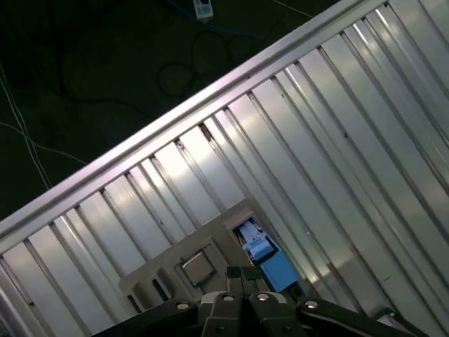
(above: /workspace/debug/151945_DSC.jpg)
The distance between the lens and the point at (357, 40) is 395 millimetres.
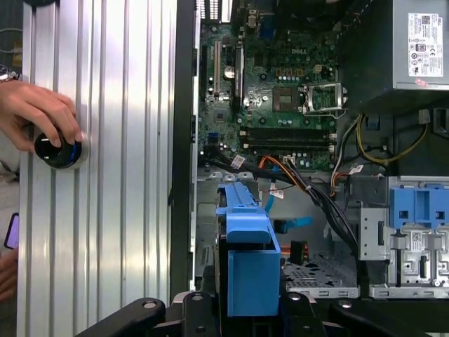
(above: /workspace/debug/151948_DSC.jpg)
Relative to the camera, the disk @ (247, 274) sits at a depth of 110 millimetres.
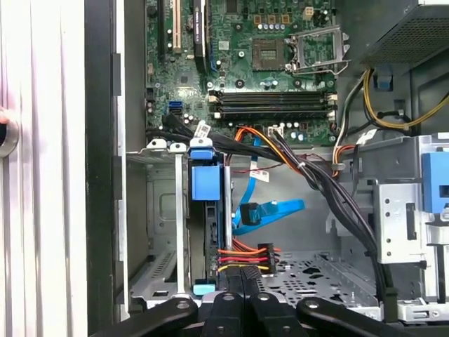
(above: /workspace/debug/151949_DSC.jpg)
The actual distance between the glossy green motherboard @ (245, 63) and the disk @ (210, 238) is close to 242 millimetres.
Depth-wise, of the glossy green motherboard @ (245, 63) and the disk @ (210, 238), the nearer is the disk.
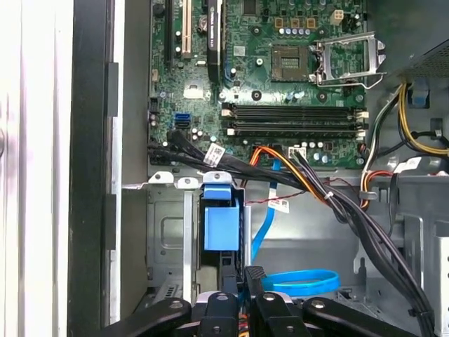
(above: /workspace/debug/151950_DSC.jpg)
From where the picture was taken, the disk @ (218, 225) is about 169 millimetres away.
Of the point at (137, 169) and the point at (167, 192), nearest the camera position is the point at (137, 169).
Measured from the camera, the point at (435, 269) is 170 millimetres away.
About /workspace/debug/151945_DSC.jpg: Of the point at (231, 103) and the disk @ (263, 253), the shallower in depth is the disk @ (263, 253).
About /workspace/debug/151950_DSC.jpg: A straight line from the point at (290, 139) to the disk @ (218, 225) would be 169 millimetres long.
